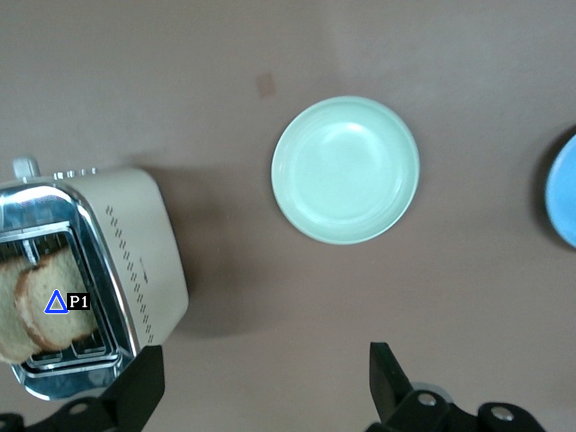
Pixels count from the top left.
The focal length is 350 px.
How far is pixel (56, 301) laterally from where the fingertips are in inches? Left by 9.1 in.
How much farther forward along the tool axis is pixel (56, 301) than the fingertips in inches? Around 7.4 in.
